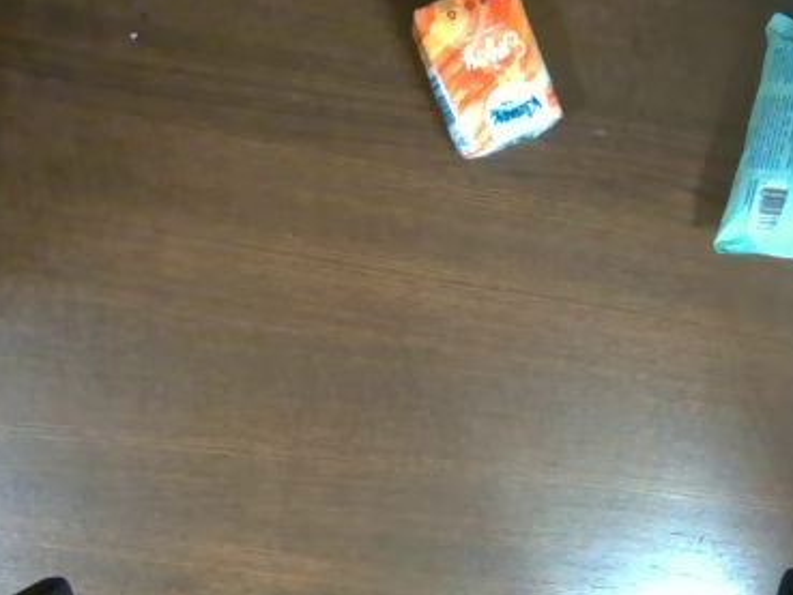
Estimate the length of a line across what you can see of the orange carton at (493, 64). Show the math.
Physical size ≈ 5.5 cm
Opposite edges: (432, 88), (537, 49)
Size in the image = √((537 - 432)² + (88 - 49)²) = 112 px
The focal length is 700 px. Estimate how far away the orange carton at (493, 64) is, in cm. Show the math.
Depth = focal length × physical size / size in the image = 700 × 5.5 / 112 = 34.4 cm
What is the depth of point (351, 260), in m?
0.372
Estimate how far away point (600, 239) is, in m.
0.392
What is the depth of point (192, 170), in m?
0.354
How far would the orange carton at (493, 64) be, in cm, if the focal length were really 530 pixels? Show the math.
Depth = focal length × physical size / size in the image = 530 × 5.5 / 112 = 26.0 cm
